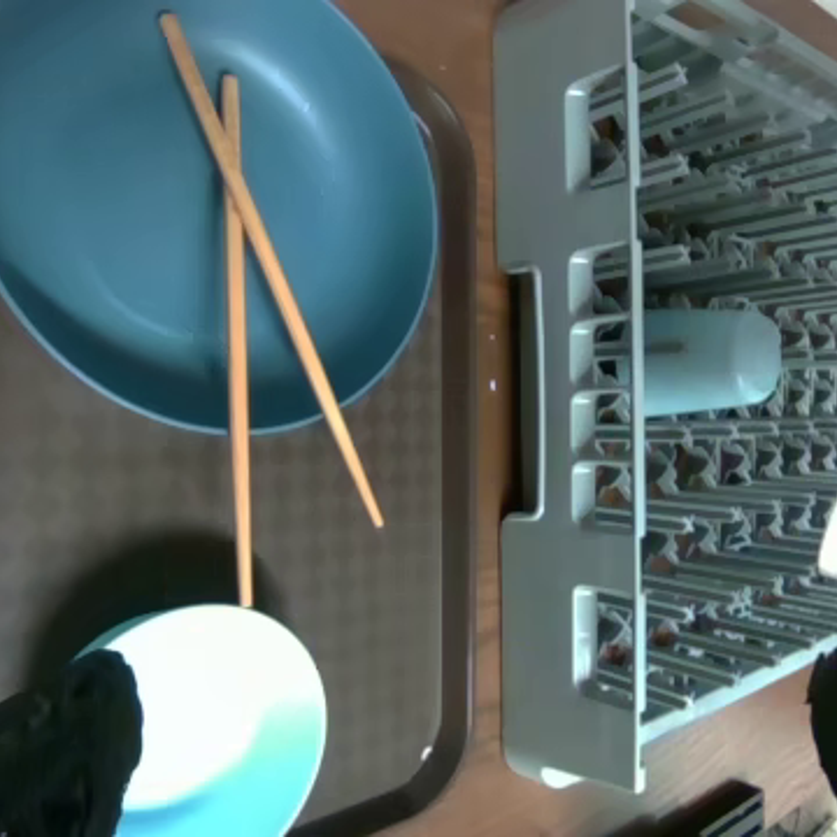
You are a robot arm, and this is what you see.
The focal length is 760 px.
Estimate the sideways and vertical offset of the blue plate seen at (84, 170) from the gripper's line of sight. left by 0.160 m, up by 0.028 m
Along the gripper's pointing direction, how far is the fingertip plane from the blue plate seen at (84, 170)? 0.254 m
